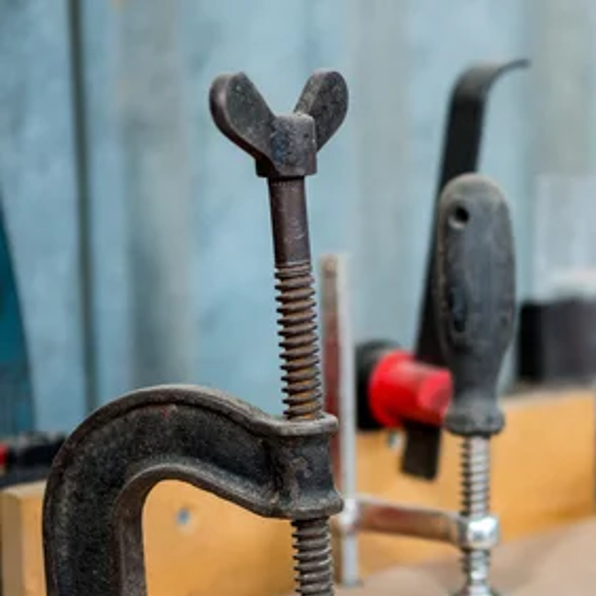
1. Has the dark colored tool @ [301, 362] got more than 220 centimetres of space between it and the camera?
nope
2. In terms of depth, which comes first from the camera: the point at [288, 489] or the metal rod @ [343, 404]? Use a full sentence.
Looking at the point at [288, 489] and the metal rod @ [343, 404], what sits nearer the lens is the point at [288, 489].
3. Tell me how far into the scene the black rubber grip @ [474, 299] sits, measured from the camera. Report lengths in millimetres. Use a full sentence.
From the lens, the black rubber grip @ [474, 299] is about 1092 millimetres away.
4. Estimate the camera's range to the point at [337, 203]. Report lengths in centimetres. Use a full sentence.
The distance from the camera to the point at [337, 203] is 136.4 centimetres.
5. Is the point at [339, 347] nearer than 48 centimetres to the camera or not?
nope
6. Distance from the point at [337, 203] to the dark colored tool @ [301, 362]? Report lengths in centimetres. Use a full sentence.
The distance separating the dark colored tool @ [301, 362] and the point at [337, 203] is roughly 39.5 centimetres.
